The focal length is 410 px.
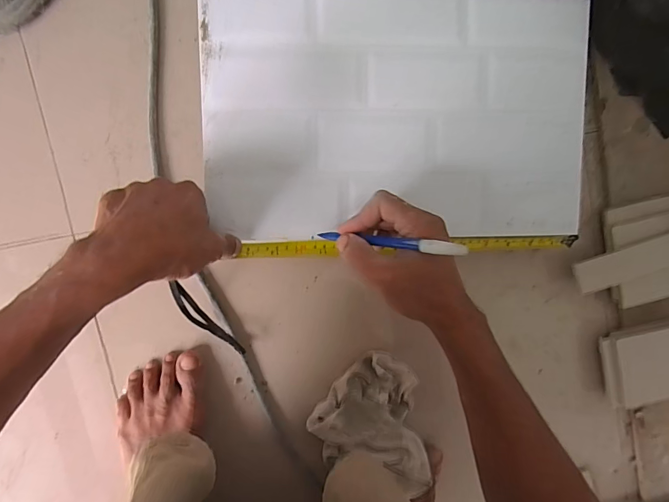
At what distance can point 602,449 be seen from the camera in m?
0.55

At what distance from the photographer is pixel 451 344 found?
0.35 metres

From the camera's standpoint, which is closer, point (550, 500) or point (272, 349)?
point (550, 500)

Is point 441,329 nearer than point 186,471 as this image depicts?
No

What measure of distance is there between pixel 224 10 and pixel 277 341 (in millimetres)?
356

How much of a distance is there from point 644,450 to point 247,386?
1.699 ft

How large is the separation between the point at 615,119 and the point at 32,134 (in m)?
0.66

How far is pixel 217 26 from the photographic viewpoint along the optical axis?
392mm

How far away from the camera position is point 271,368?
0.49 m

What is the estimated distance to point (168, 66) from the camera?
43.6 cm

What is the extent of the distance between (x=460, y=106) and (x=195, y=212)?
28.6 centimetres

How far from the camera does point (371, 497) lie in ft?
1.06

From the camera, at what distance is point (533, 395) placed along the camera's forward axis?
52.8cm

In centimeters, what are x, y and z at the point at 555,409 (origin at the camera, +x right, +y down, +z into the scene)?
(28.2, 20.3, 53.3)

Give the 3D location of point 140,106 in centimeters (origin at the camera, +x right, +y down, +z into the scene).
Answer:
(-21.1, -15.7, 43.4)

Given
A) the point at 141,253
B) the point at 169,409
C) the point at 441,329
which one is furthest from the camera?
the point at 169,409

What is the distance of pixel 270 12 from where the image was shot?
0.40 meters

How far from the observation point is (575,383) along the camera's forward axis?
1.735 ft

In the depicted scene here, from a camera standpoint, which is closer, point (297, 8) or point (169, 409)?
point (297, 8)

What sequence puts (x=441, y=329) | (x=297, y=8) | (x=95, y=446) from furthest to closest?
(x=95, y=446) → (x=297, y=8) → (x=441, y=329)

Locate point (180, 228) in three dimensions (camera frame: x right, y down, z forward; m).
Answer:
(-0.123, -0.018, 0.319)

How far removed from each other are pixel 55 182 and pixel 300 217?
10.72 inches

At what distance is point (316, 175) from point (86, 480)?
489mm
